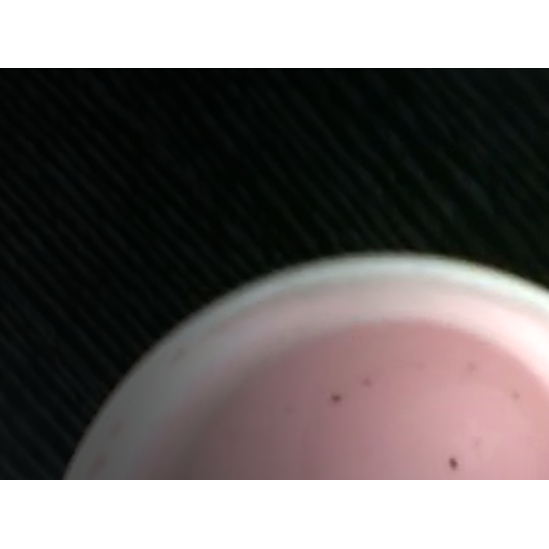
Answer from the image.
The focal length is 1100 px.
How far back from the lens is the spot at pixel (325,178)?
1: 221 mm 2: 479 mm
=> 1
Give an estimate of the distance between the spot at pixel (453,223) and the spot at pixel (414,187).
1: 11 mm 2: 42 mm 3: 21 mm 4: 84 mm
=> 1
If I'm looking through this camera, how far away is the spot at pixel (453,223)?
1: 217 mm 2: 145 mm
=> 1
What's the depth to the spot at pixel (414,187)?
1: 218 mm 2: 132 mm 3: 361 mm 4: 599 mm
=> 1
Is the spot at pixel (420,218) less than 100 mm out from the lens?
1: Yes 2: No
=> 2
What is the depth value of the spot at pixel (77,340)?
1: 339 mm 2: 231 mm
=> 2
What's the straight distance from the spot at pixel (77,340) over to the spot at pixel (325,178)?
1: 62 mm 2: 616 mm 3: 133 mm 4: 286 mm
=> 1
